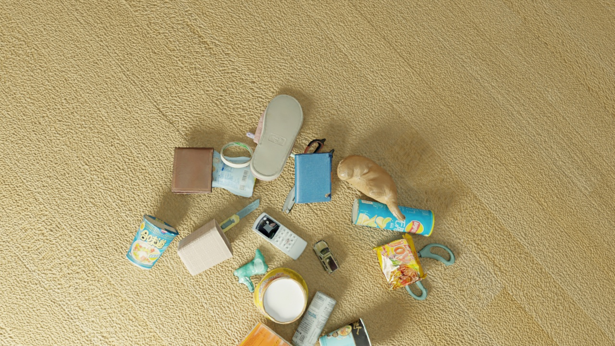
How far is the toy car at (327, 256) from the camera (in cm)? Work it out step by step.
Edge pixels: (317, 242), (334, 271)
True size across the line of sight ≈ 9.0 cm
Apparent size = √((334 − 317)² + (271 − 242)²) = 34 px
Focal length ≈ 440 px
Depth = focal length × true size ÷ apparent size = 440 × 9.0 ÷ 34 = 116.5 cm
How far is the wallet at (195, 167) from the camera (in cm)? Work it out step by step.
Edge pixels: (192, 147), (192, 193)
True size across the line of sight ≈ 11.8 cm
Apparent size = 193 − 147 = 46 px
Depth = focal length × true size ÷ apparent size = 440 × 11.8 ÷ 46 = 112.9 cm
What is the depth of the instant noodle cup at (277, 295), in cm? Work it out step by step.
Edge pixels: (281, 267), (281, 324)
True size across the line of sight ≈ 14.0 cm
Apparent size = 324 − 267 = 57 px
Depth = focal length × true size ÷ apparent size = 440 × 14.0 ÷ 57 = 108.1 cm
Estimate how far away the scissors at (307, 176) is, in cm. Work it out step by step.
Edge pixels: (325, 139), (282, 211)
True size across the line of sight ≈ 22.7 cm
Apparent size = √((325 − 282)² + (211 − 139)²) = 84 px
Depth = focal length × true size ÷ apparent size = 440 × 22.7 ÷ 84 = 118.9 cm
